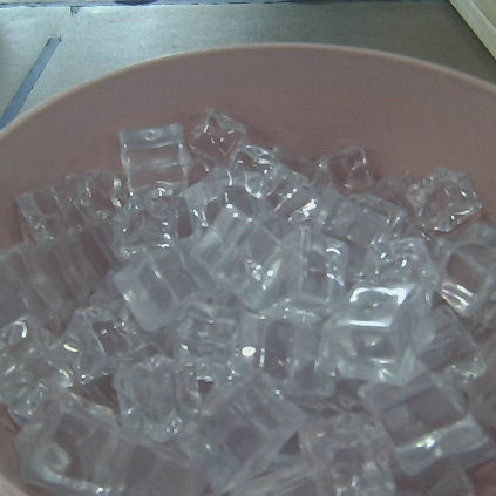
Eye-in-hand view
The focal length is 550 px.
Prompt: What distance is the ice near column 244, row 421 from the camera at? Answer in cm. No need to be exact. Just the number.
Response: 15

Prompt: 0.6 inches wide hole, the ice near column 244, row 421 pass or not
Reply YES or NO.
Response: NO

